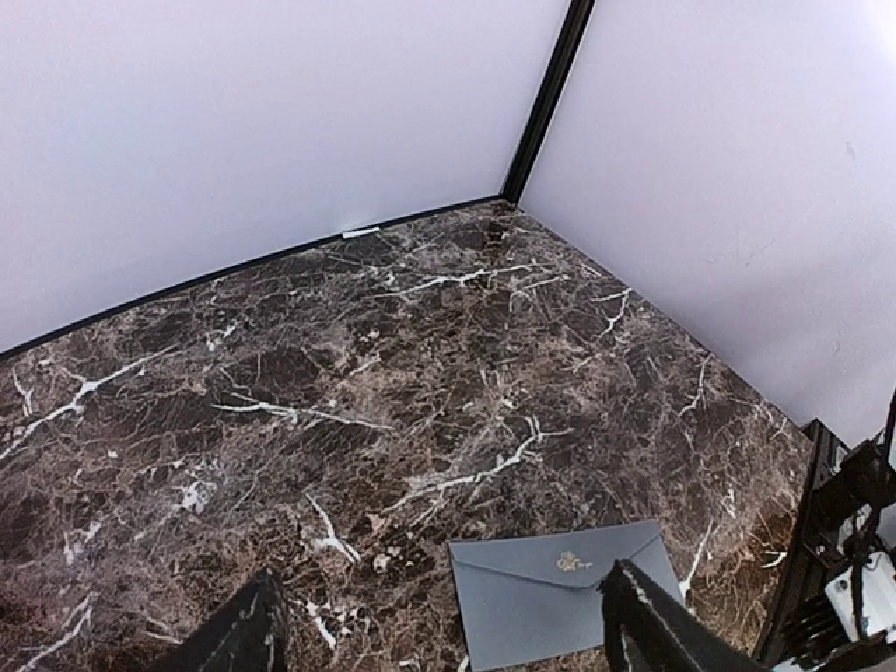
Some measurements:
Aligning the TCP with the slate-grey envelope at pixel column 527, row 591 requires a shift to the right.
For the fingertips to be even with the slate-grey envelope at pixel column 527, row 591, the arm must advance 173 millimeters.
